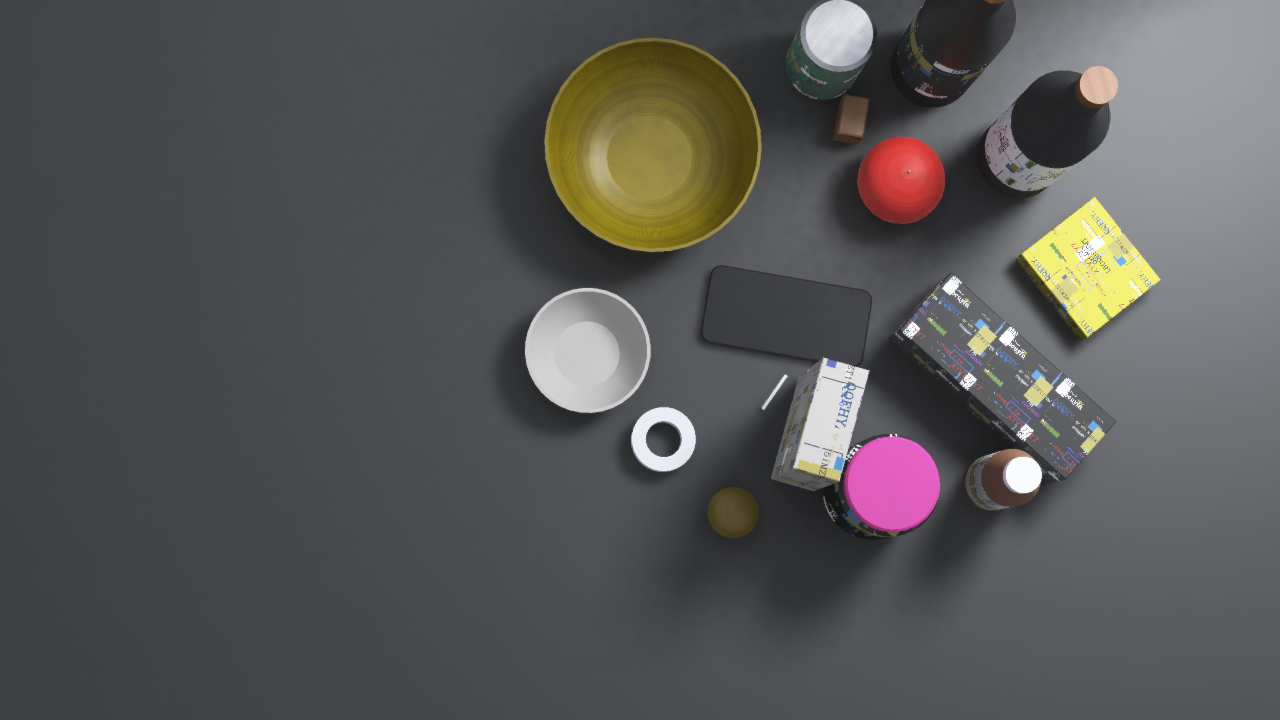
depth to the jar @ (884,488)	1.9 m.
depth to the phone @ (785,316)	2.1 m.
depth to the block @ (851,119)	2.1 m.
depth to the bottle @ (1046,131)	1.9 m.
depth to point (843,132)	2.1 m.
depth to point (1099,413)	2.0 m.
